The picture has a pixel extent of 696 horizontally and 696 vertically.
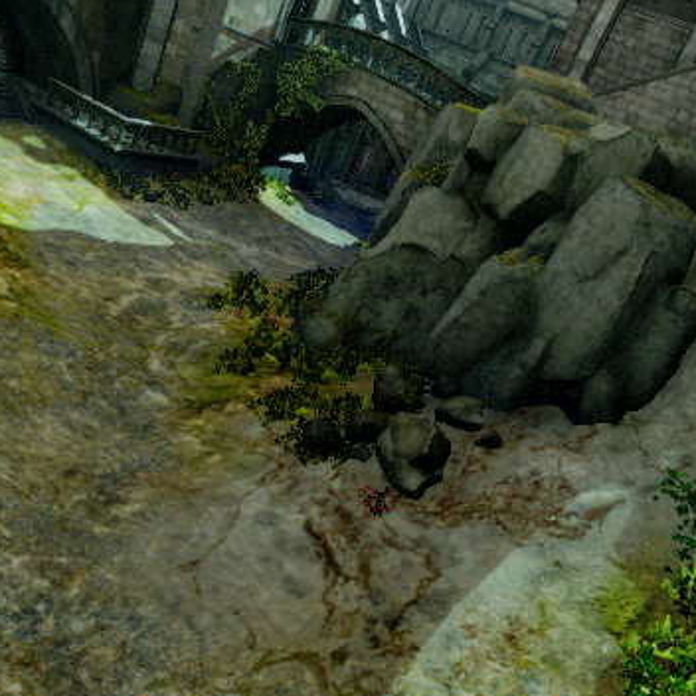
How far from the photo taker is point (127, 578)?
7890 millimetres

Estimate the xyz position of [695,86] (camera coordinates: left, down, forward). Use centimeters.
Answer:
(-1135, -857, 1980)

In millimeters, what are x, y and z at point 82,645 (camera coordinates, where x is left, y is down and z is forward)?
(2791, 3121, 6973)

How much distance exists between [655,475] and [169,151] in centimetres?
1954

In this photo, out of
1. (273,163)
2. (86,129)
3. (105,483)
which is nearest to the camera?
(105,483)

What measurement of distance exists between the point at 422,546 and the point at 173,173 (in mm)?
18796

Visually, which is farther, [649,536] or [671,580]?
[649,536]

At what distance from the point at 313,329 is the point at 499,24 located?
121 feet

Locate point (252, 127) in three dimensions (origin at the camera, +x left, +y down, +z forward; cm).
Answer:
(391, -914, 2579)

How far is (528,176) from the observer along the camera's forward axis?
12.0 m

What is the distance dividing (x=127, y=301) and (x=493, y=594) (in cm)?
1044

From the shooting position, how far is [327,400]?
1172 centimetres

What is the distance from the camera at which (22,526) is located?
789 centimetres

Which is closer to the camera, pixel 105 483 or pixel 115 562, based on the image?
pixel 115 562

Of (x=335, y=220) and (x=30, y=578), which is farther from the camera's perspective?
(x=335, y=220)

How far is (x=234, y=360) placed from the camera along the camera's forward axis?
13275mm

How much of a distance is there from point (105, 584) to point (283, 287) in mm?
12045

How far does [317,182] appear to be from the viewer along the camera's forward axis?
35276 millimetres

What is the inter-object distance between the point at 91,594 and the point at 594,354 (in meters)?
7.68

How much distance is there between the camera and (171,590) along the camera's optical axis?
7.83 m

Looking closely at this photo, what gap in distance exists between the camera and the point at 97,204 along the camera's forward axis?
1856 centimetres

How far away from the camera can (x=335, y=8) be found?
28.2 m

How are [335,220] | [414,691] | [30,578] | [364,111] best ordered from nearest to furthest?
[414,691]
[30,578]
[364,111]
[335,220]
